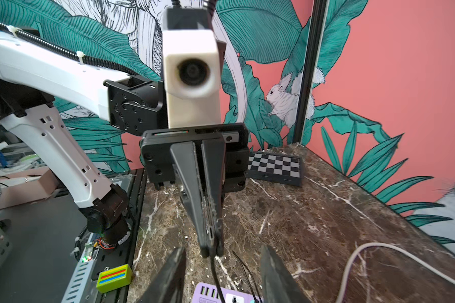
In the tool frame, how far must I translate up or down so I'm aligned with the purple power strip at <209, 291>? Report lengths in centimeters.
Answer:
Down 27.3 cm
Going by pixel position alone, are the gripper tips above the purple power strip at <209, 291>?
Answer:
Yes
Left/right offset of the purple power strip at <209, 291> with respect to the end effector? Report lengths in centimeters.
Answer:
Left 2.5 cm
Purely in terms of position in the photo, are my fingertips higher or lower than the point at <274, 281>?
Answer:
Higher
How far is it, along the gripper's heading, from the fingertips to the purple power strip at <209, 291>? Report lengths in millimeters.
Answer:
120 mm
